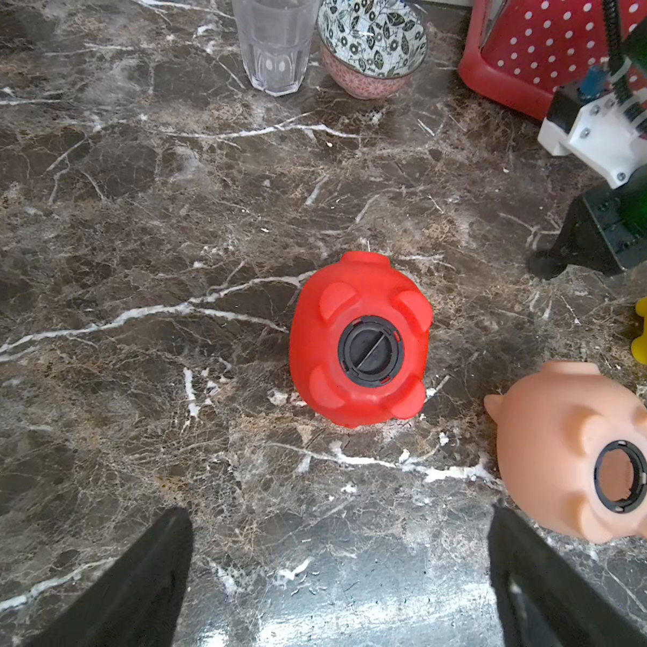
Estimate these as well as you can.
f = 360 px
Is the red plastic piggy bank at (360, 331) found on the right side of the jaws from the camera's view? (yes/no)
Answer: Yes
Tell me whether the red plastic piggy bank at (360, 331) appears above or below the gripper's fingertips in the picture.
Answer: Above
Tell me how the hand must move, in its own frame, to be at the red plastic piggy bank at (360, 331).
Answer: 0.014 m to the right, 0.023 m down and 0.146 m forward
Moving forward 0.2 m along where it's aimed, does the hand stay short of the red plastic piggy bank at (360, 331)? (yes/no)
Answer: No
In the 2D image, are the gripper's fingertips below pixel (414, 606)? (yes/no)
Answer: No
